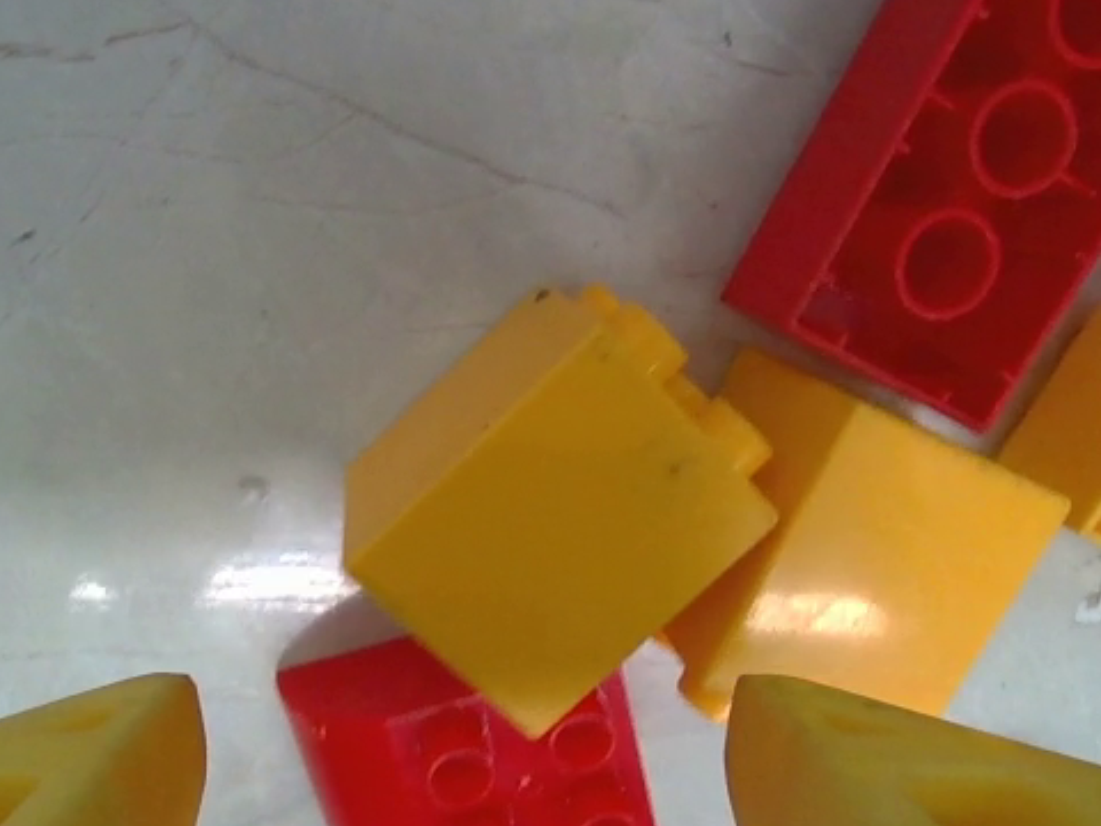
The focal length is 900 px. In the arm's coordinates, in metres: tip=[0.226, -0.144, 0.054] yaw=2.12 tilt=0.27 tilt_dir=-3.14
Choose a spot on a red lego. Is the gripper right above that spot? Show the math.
Red lego: pixel (1014, 95)
Going straight down, the gripper lands at: (455, 684)
Offset right in the image ≈ 0.066 m
Offset up in the image ≈ 0.064 m
Image right, in the arm's axes = (cos(yaw), sin(yaw)) = (cos(2.12), sin(2.12)) = (-0.522, 0.853)
Image up, in the arm's axes = (-sin(yaw), cos(yaw)) = (-0.853, -0.522)
Move = offset right × image right + offset up × image up = 0.066 × (-0.522, 0.853) + 0.064 × (-0.853, -0.522) = (-0.089, 0.023) m
Target = tip + move = (0.226, -0.144) + (-0.089, 0.023) = (0.137, -0.121) m
Length of the move = √((-0.089)² + 0.023²) = 0.092 m
Lined up (within 0.02 m)? 0.092 ≥ 0.02, so no
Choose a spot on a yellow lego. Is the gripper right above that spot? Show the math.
Yellow lego: pixel (560, 492)
Going straight down, the gripper lands at: (455, 684)
Offset right in the image ≈ 0.011 m
Offset up in the image ≈ 0.022 m
Image right, in the arm's axes = (cos(yaw), sin(yaw)) = (cos(2.12), sin(2.12)) = (-0.522, 0.853)
Image up, in the arm's axes = (-sin(yaw), cos(yaw)) = (-0.853, -0.522)
Move = offset right × image right + offset up × image up = 0.011 × (-0.522, 0.853) + 0.022 × (-0.853, -0.522) = (-0.025, -0.002) m
Target = tip + move = (0.226, -0.144) + (-0.025, -0.002) = (0.201, -0.146) m
Length of the move = √((-0.025)² + (-0.002)²) = 0.025 m
Lined up (within 0.02 m)? 0.025 ≥ 0.02, so no
